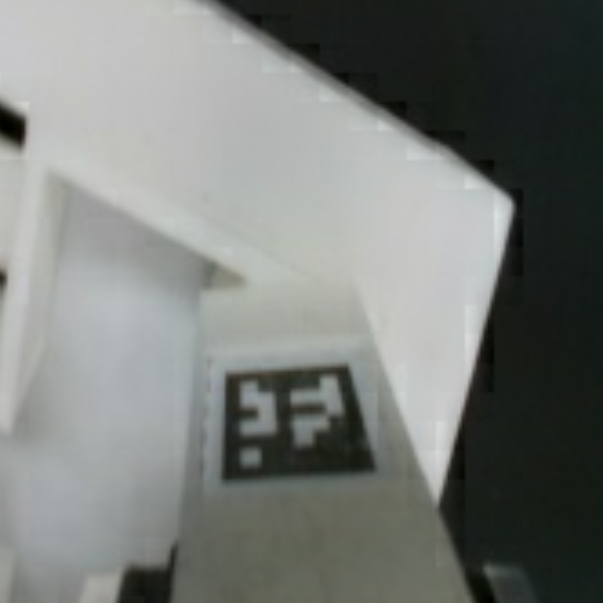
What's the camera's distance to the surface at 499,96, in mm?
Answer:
Depth: 144 mm.
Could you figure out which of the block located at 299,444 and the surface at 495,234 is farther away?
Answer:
The surface at 495,234 is further.
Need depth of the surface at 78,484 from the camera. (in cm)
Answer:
Close to 14.4 cm.
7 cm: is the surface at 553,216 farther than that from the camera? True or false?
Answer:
True.
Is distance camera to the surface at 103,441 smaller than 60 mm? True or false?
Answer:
False.
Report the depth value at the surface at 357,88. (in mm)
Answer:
Somewhere near 138 mm.
